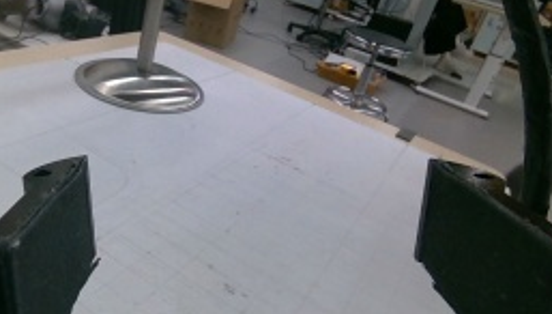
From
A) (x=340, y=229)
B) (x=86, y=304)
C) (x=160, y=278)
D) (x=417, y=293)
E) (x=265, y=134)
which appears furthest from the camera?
(x=265, y=134)

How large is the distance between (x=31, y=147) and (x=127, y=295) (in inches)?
6.71

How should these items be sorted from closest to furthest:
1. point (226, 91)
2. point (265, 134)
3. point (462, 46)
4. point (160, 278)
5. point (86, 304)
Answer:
point (86, 304), point (160, 278), point (265, 134), point (226, 91), point (462, 46)

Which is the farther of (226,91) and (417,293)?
(226,91)

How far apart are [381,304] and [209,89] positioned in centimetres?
34.7

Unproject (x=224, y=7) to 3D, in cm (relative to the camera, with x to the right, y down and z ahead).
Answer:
(-32.5, -92.7, 287.8)

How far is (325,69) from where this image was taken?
296.1 cm

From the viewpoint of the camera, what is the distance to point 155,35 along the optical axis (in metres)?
0.496

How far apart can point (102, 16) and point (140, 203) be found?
2371 mm

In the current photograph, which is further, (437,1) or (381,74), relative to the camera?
(437,1)

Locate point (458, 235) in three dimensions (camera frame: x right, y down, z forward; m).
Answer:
(0.034, 0.015, 0.095)

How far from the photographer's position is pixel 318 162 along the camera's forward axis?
18.87 inches

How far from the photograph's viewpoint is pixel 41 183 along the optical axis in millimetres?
80

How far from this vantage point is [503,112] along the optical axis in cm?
356.5

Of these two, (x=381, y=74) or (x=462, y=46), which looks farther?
(x=462, y=46)

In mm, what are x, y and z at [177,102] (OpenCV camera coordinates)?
(-108, -60, 500)

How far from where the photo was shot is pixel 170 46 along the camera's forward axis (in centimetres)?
69.1

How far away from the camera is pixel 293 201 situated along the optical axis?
15.62 inches

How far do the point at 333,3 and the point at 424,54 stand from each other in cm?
88.0

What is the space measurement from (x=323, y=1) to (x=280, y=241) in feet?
13.365

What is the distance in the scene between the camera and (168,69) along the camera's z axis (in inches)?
21.86

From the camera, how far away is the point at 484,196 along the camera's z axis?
0.088 metres

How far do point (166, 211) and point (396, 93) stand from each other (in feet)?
10.108
